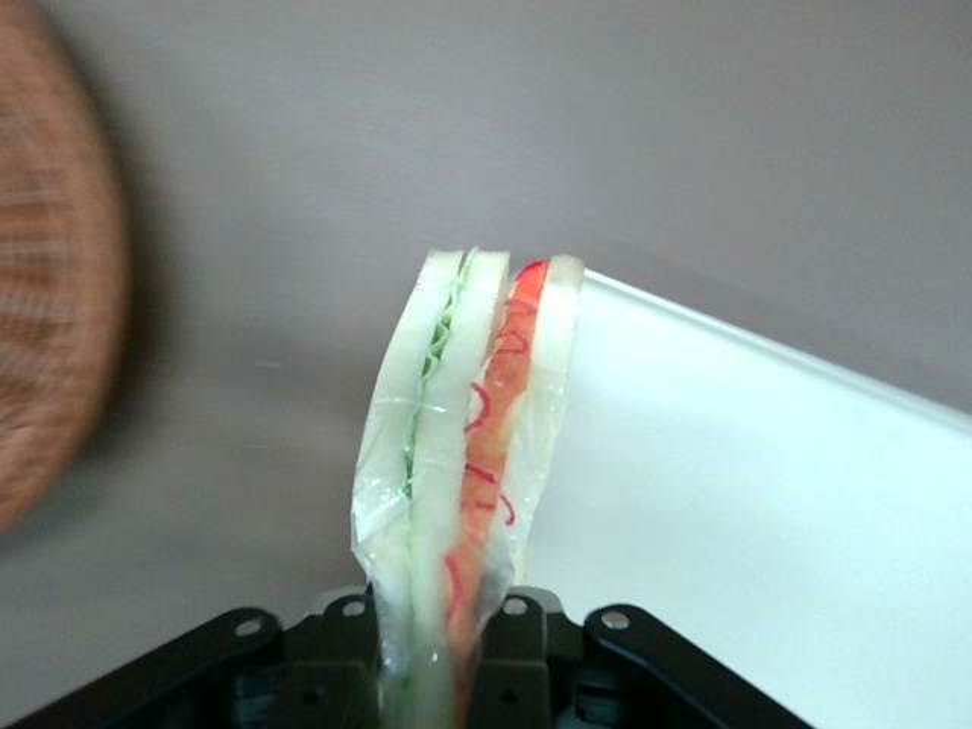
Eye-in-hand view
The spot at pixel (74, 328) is 5.7 centimeters above the table.
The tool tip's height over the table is 13.8 centimeters.
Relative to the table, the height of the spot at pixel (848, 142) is 0.0 centimeters.
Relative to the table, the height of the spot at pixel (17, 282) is 1.6 centimeters.
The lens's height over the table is 29.1 centimeters.
